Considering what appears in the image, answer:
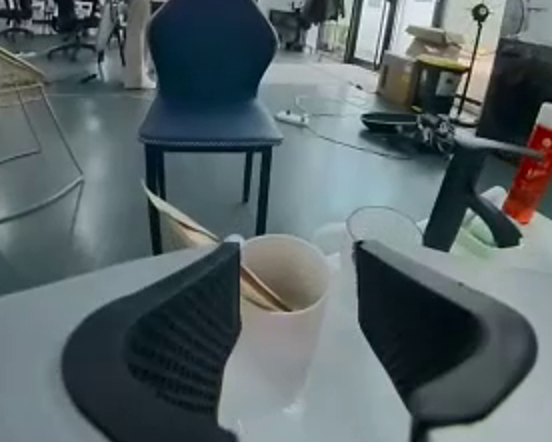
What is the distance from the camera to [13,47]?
2.859 m

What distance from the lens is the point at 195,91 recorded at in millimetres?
966

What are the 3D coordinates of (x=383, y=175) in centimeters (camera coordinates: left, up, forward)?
(-58.2, 22.6, 159.2)

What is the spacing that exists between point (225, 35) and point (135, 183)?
0.757 m

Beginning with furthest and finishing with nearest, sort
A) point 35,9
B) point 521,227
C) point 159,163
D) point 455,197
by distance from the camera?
point 35,9 > point 159,163 > point 521,227 > point 455,197

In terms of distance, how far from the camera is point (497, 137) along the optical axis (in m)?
1.823

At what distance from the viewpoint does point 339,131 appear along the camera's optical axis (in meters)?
1.997

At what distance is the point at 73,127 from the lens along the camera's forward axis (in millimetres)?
1557

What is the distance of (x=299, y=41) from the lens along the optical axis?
475.8 cm

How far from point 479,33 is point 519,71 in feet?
3.089

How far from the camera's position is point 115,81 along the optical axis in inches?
90.57

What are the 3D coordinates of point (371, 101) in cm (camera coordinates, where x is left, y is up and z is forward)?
(-93.7, 111.9, 267.4)

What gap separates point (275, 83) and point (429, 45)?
1731 millimetres

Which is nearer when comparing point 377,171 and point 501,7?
point 377,171

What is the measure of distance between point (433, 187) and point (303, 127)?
949 millimetres

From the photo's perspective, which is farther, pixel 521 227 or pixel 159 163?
pixel 159 163

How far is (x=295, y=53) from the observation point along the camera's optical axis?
4.553 m
